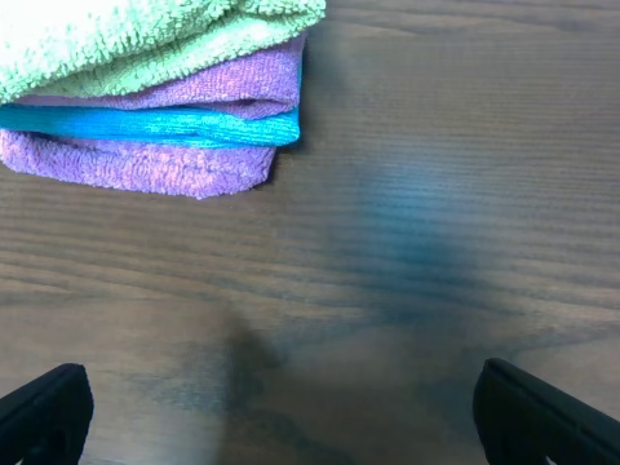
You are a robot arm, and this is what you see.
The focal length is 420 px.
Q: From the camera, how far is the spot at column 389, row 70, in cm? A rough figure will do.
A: About 26 centimeters from the camera.
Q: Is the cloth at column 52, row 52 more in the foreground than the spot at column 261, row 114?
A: Yes
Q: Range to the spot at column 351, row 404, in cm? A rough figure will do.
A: Maybe 17 centimeters.
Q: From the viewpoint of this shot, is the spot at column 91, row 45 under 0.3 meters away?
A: Yes
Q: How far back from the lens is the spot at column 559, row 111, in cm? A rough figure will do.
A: About 24 centimeters.
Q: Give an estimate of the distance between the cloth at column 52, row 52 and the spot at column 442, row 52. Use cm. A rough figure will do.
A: I get 22 centimeters.
